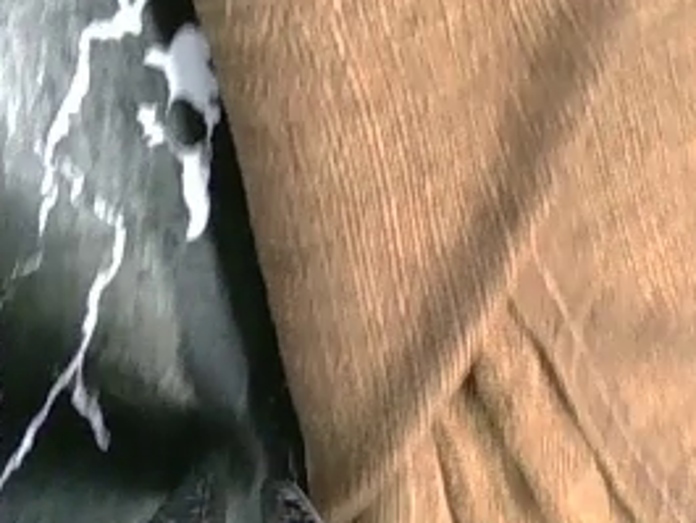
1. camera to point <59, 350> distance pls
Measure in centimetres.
13.3 centimetres, roughly.
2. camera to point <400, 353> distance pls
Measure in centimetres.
13.1 centimetres, roughly.
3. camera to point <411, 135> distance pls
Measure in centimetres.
12.2 centimetres, roughly.
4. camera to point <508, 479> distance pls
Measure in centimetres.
15.3 centimetres, roughly.
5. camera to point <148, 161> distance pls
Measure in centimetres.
13.2 centimetres, roughly.
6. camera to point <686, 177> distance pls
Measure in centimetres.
15.2 centimetres, roughly.
